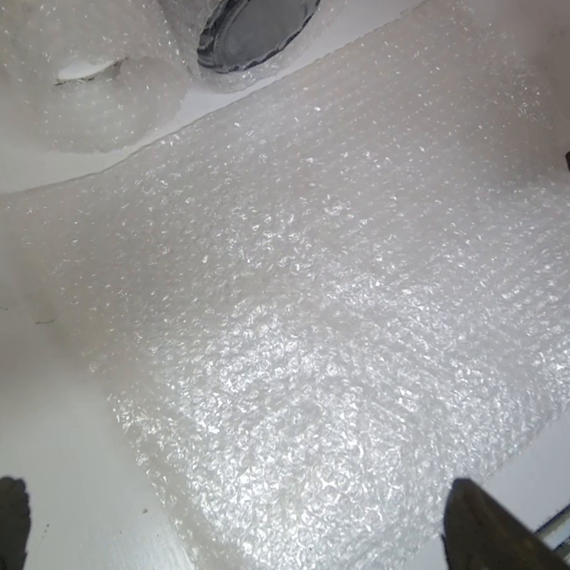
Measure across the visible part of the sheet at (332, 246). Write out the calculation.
Real span ≈ 29.1 cm
Opposite edges: (242, 100), (474, 475)
Span in the image = √((474 − 242)² + (475 − 100)²) = 441 px
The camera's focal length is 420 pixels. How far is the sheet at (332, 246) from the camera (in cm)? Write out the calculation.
Distance from the camera = focal length × real span / span in the image = 420 × 29.1 / 441 = 27.7 cm
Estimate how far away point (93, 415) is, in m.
0.249
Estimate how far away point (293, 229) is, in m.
0.293
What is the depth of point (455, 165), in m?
0.326
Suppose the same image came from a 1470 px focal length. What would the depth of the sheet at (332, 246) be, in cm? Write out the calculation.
Distance from the camera = focal length × real span / span in the image = 1470 × 29.1 / 441 = 97.0 cm
